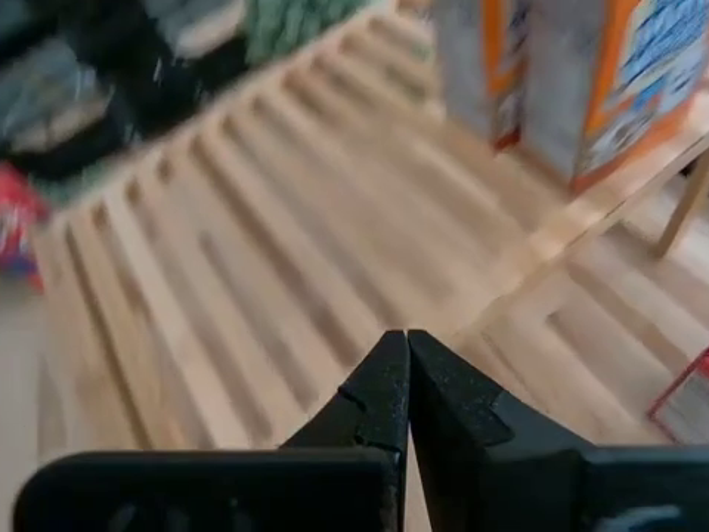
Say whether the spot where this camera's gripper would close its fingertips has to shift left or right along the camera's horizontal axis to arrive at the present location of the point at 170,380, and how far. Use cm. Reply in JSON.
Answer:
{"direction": "left", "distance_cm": 10.9}

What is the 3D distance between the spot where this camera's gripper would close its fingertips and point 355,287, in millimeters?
140

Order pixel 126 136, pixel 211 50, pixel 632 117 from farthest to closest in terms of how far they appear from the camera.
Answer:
pixel 211 50
pixel 126 136
pixel 632 117

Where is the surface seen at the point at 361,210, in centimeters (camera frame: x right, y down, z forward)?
(0.4, -3.2, 27.4)

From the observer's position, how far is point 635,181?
23.6cm

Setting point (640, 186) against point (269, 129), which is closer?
point (640, 186)

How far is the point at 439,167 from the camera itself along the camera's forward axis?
27.3 cm

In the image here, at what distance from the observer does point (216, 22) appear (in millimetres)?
749

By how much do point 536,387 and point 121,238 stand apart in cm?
31.5

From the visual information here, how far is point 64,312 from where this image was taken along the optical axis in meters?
0.29

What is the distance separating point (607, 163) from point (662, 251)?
200 millimetres

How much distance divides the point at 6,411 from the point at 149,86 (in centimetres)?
41.3

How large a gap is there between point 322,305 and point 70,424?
0.35 meters

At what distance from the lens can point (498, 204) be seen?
25.0 centimetres

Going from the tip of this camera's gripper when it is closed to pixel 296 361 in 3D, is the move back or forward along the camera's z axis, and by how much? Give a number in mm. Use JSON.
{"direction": "forward", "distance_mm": 128}

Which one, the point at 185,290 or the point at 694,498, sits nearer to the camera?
the point at 694,498

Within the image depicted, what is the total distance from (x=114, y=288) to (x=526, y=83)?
25.7cm

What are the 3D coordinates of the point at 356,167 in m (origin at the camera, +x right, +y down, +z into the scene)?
(0.002, -0.059, 0.291)

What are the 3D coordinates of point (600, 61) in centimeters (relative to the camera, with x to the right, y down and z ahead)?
(9.1, -7.5, 17.3)

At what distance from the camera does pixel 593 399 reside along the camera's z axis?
1.136 feet

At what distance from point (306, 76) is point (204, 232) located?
14.3 centimetres

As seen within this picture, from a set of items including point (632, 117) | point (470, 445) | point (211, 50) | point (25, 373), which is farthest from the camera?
point (211, 50)

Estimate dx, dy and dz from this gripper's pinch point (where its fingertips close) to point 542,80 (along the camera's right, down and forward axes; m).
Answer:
(0.070, -0.100, 0.098)

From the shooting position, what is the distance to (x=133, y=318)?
0.911 ft

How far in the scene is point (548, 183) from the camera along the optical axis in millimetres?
248

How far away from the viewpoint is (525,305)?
397 mm

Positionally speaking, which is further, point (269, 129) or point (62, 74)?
point (62, 74)
